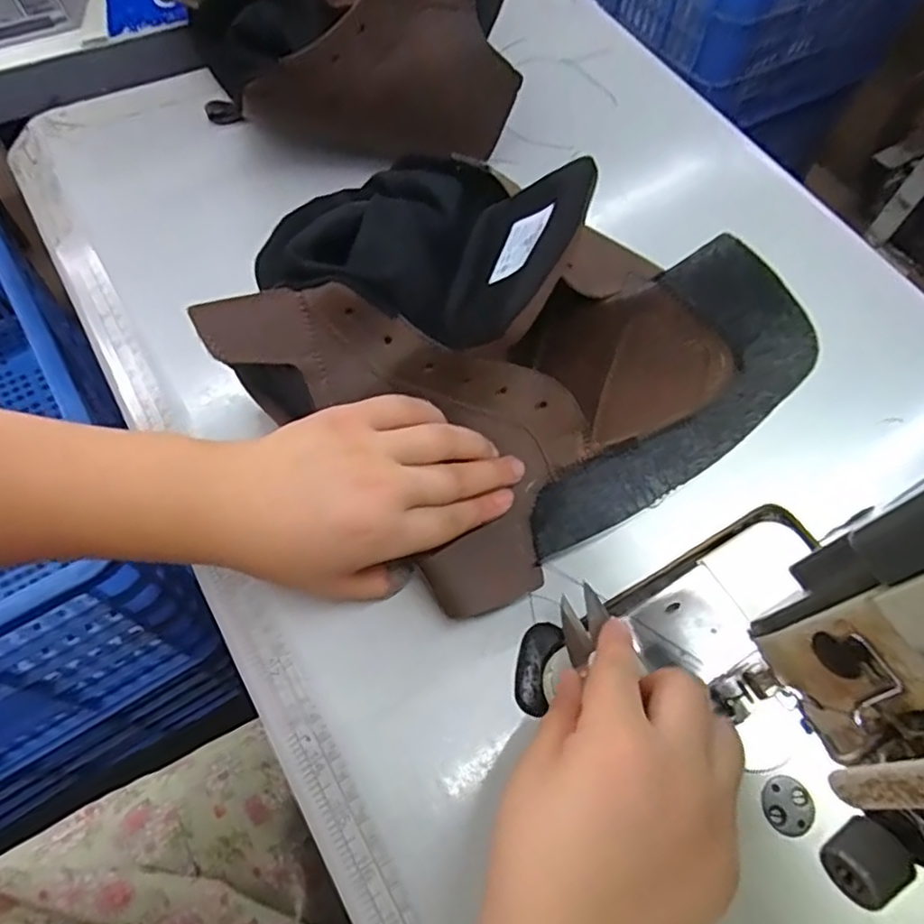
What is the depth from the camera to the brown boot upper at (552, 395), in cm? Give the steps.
Opposite edges: (372, 175), (665, 496)
Physical size across the view ≈ 21.6 cm
Size in the image = √((665 − 372)² + (496 − 175)²) = 435 px
Focal length ≈ 650 px
Depth = focal length × physical size / size in the image = 650 × 21.6 / 435 = 32.3 cm
